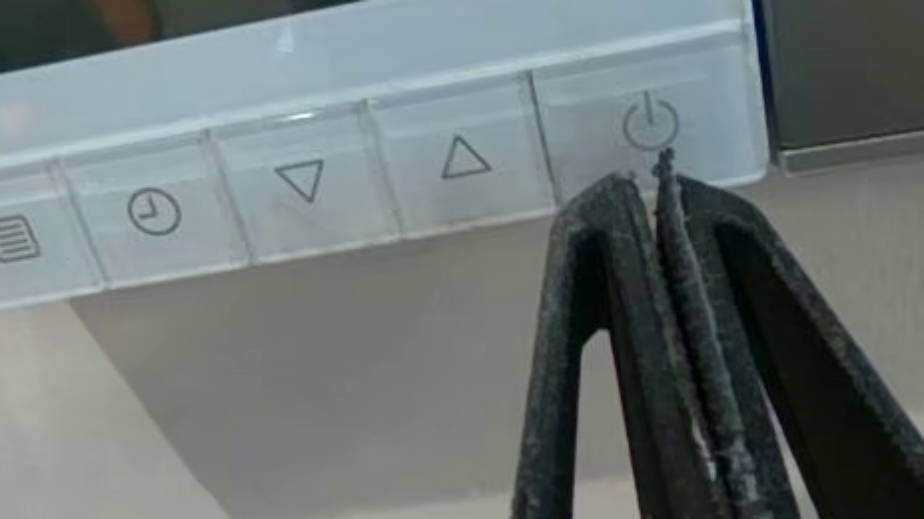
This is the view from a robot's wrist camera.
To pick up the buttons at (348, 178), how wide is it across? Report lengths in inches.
0.6 inches
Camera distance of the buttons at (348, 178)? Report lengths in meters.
0.124 meters
